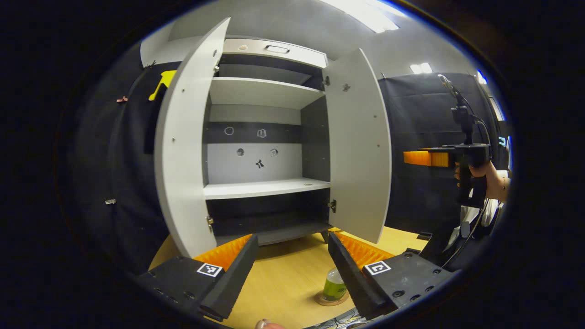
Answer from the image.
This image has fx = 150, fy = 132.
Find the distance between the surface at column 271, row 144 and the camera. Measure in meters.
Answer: I'd say 0.753 meters.
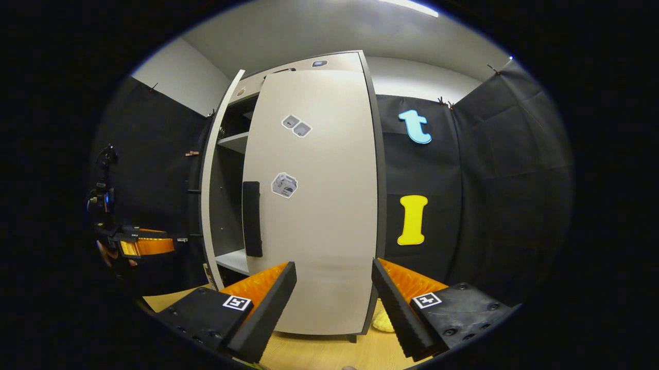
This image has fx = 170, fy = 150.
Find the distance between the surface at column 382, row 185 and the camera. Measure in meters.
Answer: I'd say 0.273 meters.
